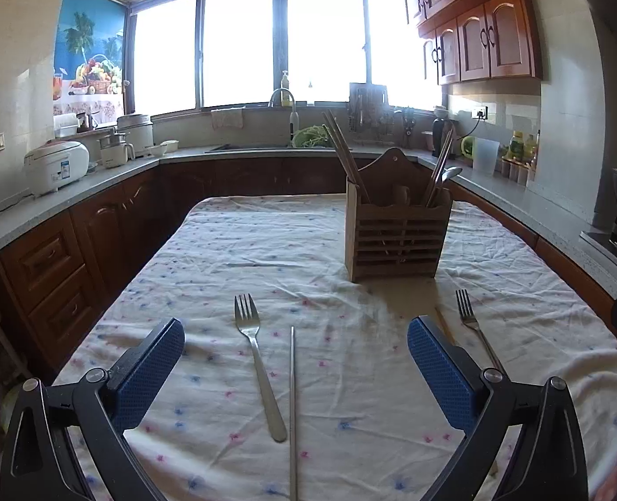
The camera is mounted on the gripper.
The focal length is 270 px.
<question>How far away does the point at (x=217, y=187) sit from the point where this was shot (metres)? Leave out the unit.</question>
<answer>1.414</answer>
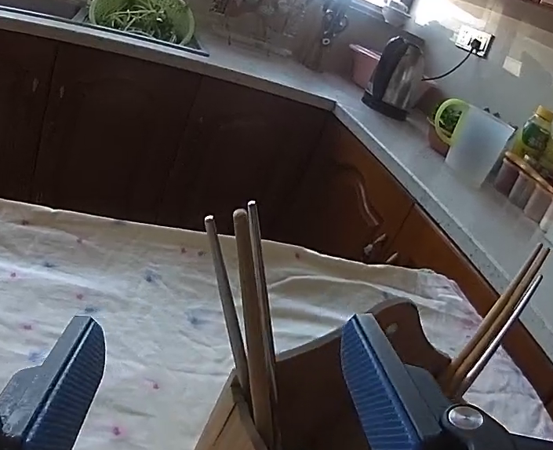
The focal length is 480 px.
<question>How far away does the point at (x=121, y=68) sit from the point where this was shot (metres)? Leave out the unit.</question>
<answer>1.068</answer>
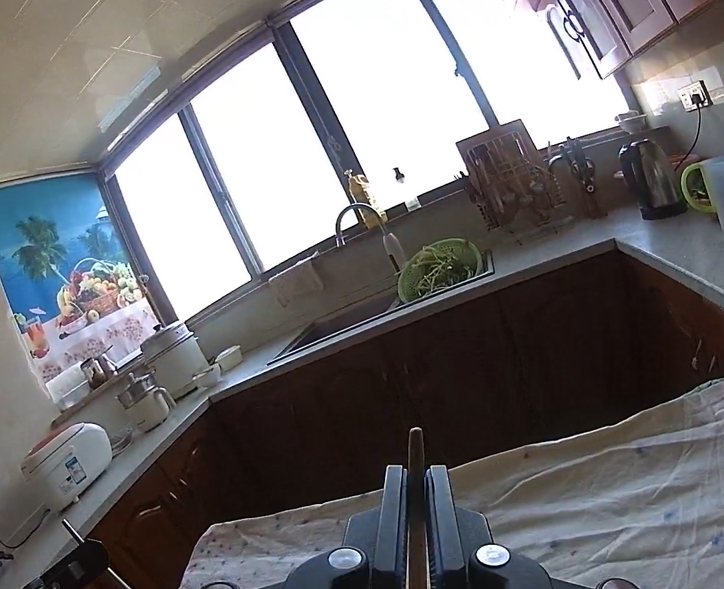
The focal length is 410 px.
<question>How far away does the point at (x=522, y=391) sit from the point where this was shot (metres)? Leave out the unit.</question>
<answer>1.121</answer>
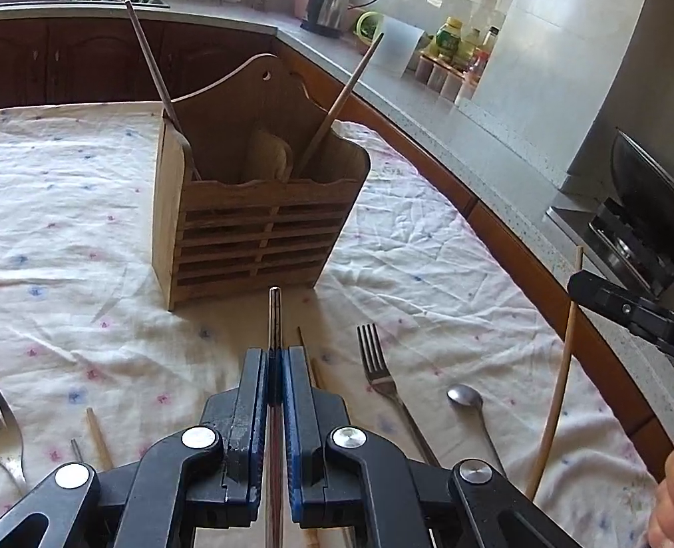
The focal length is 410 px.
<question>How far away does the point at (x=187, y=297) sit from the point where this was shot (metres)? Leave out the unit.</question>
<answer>0.306</answer>
